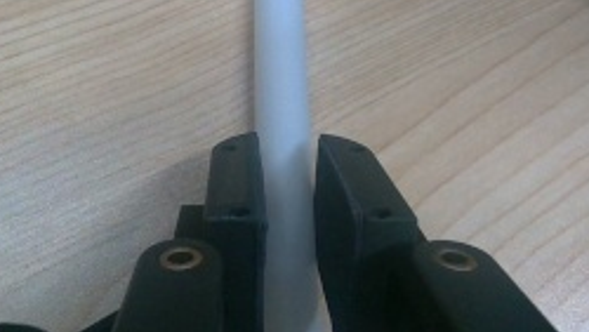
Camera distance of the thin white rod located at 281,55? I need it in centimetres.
10.6 cm.
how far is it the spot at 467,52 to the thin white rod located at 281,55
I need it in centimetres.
5.9 cm.
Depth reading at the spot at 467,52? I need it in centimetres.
14.0 cm.
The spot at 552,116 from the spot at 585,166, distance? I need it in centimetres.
1.4 cm.
